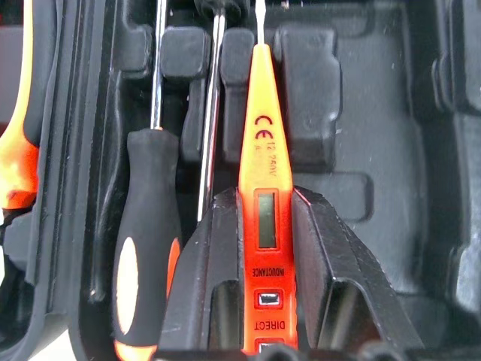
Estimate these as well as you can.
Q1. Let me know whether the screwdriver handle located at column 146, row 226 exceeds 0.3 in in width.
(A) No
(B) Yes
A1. B

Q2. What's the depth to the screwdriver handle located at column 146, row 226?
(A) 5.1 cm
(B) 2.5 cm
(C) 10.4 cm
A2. C

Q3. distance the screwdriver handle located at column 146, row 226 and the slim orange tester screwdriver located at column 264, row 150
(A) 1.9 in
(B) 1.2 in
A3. A

